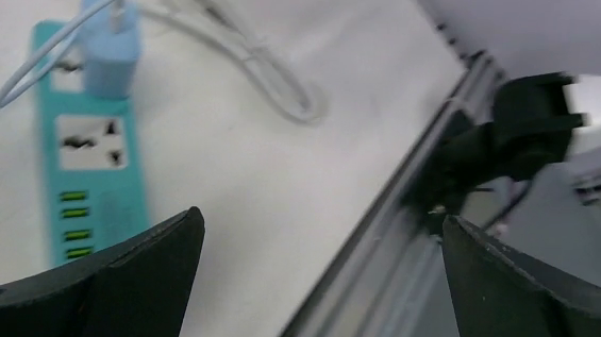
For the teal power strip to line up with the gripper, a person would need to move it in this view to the right.
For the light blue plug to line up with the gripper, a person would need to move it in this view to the right.
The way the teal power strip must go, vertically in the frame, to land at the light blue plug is up.
